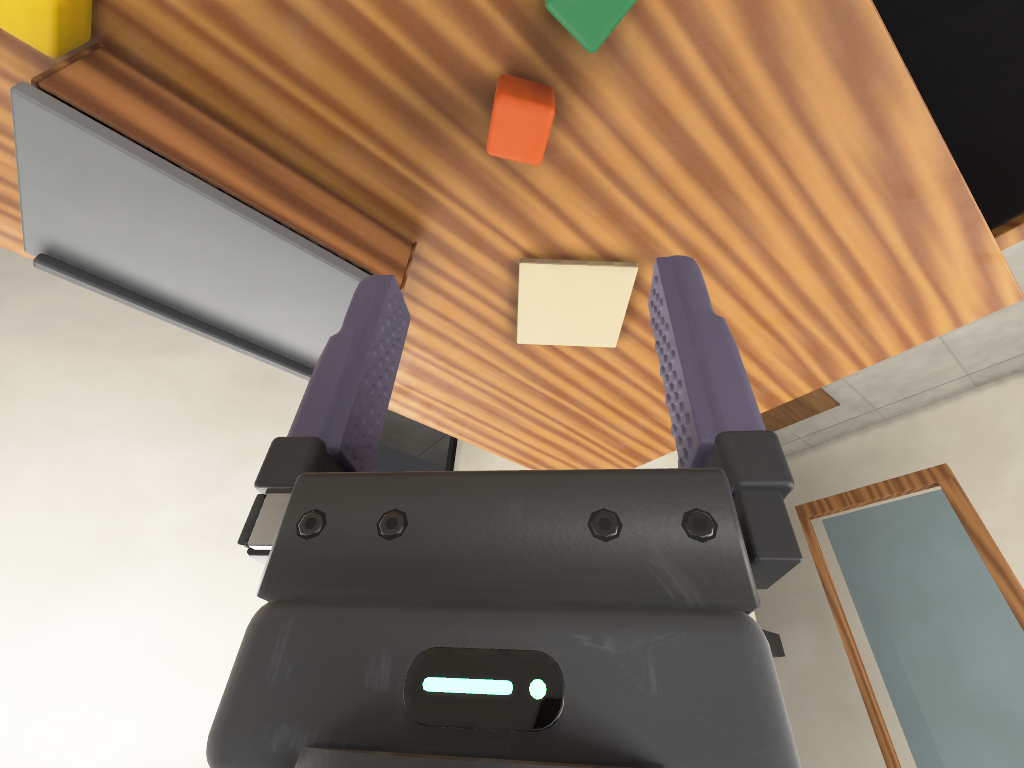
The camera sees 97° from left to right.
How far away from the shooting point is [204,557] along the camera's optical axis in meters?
1.48

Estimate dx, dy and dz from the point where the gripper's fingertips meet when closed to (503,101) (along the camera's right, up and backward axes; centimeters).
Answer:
(-0.8, 13.5, -13.3)

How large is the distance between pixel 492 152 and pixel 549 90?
0.05 m

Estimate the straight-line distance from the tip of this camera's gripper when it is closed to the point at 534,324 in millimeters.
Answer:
312

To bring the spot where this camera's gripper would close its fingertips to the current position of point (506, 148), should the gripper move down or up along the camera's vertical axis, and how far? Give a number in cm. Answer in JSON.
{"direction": "up", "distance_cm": 11.8}

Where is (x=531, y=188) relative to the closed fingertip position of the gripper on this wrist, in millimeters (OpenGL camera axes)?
(11, 118, -211)

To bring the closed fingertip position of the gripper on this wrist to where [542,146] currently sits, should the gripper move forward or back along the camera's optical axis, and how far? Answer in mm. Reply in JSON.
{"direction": "forward", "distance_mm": 152}

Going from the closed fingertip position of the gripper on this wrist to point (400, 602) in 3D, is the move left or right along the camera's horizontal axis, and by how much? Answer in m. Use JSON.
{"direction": "left", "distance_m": 0.019}

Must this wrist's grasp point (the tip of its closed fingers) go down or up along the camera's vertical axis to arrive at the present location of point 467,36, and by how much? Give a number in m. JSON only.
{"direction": "up", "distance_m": 0.176}

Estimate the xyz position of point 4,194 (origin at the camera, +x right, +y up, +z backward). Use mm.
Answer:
(-401, 150, -361)

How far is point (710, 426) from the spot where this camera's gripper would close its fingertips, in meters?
0.06

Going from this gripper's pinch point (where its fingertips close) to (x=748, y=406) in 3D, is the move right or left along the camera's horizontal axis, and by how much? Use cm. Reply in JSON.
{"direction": "right", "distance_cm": 4.1}

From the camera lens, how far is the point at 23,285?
151.0cm

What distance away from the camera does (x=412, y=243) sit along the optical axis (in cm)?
37.5

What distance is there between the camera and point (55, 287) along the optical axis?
1.56 metres

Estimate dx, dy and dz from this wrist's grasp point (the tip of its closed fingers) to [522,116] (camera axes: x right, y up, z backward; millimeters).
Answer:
(3, 129, -139)

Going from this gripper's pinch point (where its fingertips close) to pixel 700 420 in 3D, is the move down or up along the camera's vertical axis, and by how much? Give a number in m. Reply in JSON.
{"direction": "down", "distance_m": 0.033}

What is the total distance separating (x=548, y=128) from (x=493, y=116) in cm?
3.3

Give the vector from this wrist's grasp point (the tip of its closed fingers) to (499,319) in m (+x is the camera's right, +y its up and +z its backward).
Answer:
(-0.015, 0.036, -0.318)

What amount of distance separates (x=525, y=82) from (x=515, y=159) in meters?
0.04
